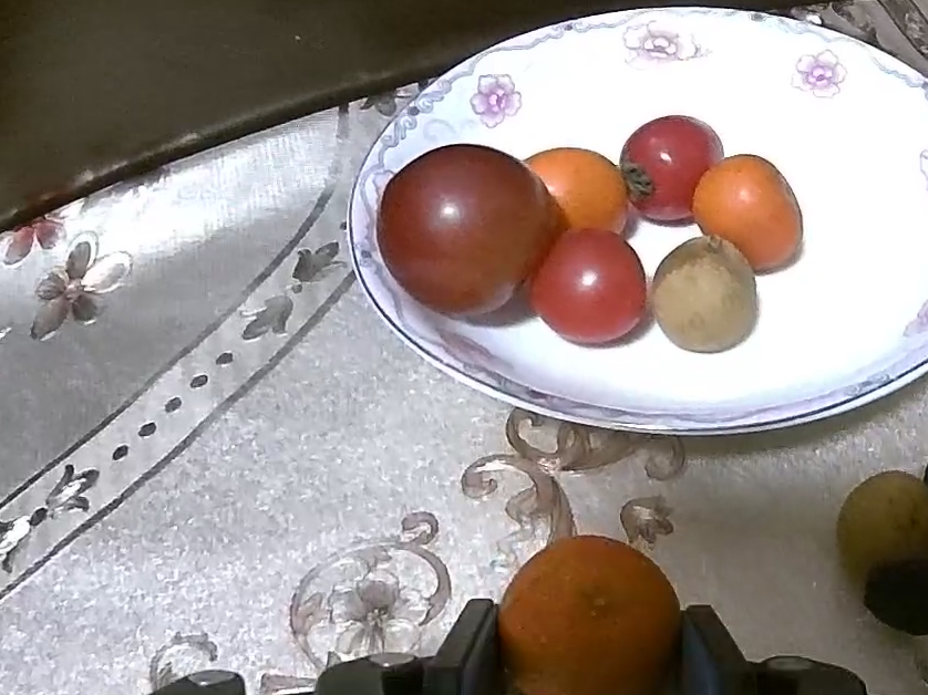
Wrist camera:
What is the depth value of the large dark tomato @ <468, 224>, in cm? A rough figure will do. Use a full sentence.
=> The large dark tomato @ <468, 224> is at a depth of 18 cm.
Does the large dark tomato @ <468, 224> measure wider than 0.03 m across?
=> Yep.
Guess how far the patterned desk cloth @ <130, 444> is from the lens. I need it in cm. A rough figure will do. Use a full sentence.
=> From the lens, the patterned desk cloth @ <130, 444> is about 21 cm away.
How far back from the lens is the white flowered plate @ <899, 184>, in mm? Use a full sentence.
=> Seen from the camera, the white flowered plate @ <899, 184> lies at a depth of 228 mm.
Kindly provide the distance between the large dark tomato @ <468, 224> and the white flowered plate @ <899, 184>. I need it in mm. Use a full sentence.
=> The actual distance between the large dark tomato @ <468, 224> and the white flowered plate @ <899, 184> is close to 132 mm.
